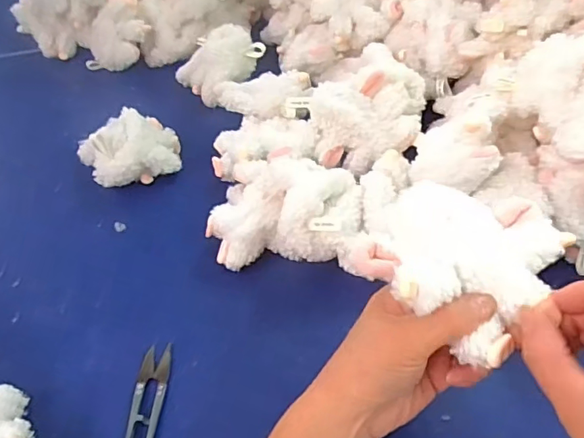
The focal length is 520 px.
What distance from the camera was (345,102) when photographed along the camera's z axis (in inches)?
20.37

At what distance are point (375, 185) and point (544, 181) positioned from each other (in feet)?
0.468

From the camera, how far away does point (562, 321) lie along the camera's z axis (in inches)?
11.66

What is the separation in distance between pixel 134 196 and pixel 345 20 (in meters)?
0.329

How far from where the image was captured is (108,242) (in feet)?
1.717

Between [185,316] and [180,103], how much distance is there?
0.314 m

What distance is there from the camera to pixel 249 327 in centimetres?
45.5

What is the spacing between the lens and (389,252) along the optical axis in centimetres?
32.6

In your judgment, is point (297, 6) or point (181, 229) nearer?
point (181, 229)

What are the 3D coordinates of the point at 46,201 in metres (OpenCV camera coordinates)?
(-0.268, -0.019, 0.564)

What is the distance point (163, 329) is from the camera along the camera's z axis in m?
0.452

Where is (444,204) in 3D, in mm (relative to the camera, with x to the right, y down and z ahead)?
(101, -10, 343)

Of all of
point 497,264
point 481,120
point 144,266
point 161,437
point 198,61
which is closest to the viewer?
point 497,264

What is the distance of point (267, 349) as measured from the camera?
1.456ft

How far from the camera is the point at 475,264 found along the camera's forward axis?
0.313 meters

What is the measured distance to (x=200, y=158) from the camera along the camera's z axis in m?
0.584

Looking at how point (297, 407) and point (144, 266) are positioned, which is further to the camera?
point (144, 266)

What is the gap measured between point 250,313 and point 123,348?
11.2 centimetres

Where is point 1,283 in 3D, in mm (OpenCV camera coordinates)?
(-275, 61, 489)

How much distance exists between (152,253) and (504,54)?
42.9 cm

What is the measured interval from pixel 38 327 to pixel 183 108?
1.051ft

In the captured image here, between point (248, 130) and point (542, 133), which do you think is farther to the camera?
point (248, 130)

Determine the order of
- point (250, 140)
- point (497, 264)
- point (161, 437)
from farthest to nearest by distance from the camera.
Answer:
point (250, 140) > point (161, 437) > point (497, 264)
